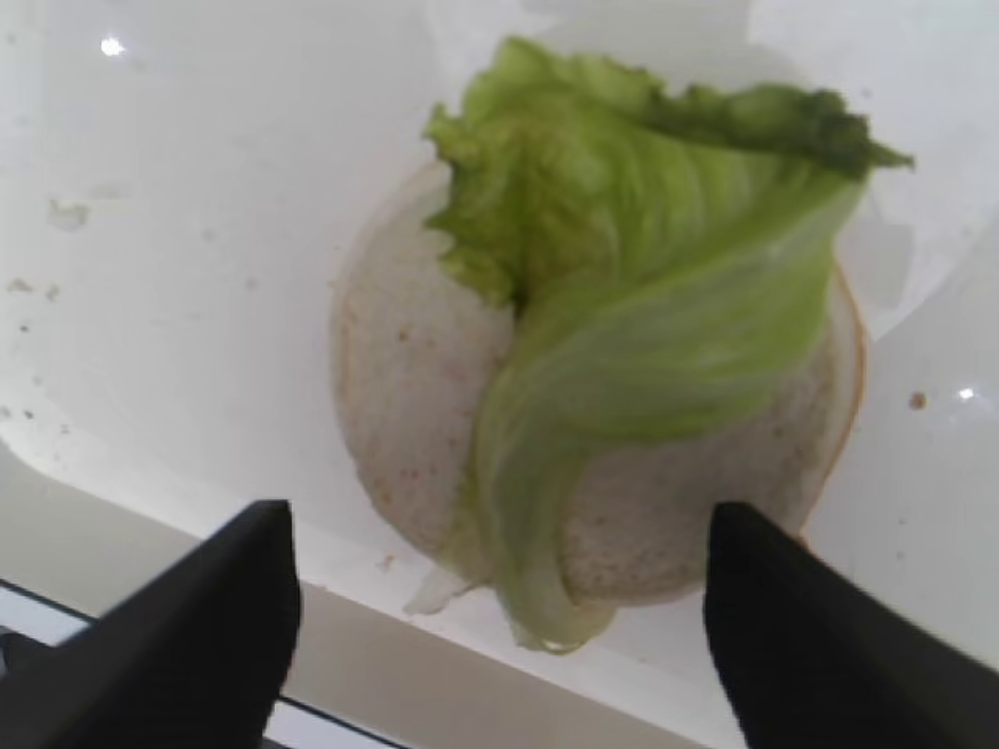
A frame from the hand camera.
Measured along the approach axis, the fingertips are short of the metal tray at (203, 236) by 5 centimeters.
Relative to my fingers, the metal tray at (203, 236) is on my left.
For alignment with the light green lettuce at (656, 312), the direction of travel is right.
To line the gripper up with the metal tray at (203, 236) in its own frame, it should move 6 centimeters to the left and 4 centimeters up.
